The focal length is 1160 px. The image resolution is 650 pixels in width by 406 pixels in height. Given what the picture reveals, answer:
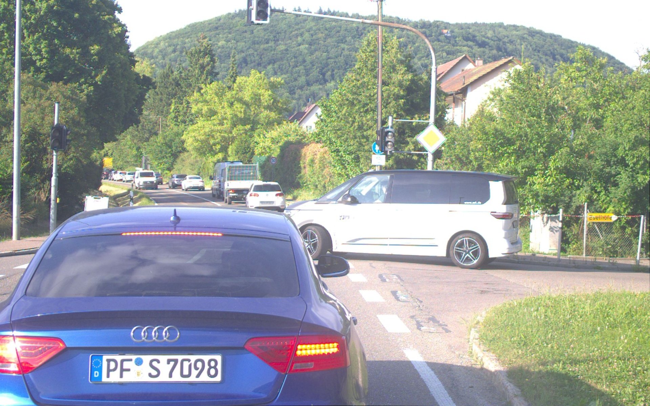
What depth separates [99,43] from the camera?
7036 cm

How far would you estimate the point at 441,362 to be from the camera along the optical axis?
1006cm

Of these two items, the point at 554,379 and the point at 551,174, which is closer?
the point at 554,379

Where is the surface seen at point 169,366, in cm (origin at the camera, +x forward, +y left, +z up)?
(457, 60, -66)

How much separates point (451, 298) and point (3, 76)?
145 feet

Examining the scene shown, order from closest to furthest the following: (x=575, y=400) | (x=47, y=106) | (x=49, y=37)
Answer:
(x=575, y=400), (x=47, y=106), (x=49, y=37)

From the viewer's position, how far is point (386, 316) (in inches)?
529

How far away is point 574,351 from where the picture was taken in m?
9.97

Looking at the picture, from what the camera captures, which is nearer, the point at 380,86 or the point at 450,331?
the point at 450,331

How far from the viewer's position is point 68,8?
68122mm

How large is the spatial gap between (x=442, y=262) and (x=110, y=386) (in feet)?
63.5

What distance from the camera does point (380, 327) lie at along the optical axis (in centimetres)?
1240

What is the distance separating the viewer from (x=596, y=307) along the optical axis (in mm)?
13773

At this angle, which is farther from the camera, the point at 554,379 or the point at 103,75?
the point at 103,75

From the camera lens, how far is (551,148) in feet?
90.9

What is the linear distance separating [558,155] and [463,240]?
6.31 m

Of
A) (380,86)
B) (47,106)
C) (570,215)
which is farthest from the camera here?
(380,86)

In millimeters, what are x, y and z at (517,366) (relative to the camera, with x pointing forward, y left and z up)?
(9075, -1526, -1307)

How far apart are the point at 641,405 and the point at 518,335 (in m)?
2.97

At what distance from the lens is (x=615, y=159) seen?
2727cm

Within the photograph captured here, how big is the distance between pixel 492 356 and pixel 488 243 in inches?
506

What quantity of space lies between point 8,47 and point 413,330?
196 feet

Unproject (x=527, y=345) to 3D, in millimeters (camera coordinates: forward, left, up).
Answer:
(10271, -1813, -1293)
